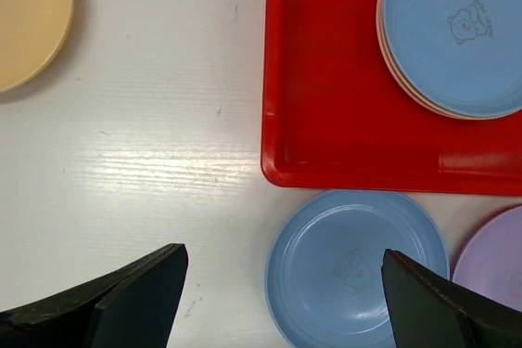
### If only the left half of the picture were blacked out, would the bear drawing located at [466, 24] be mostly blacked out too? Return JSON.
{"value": "no"}

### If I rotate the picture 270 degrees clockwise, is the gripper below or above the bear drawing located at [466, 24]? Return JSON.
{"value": "below"}

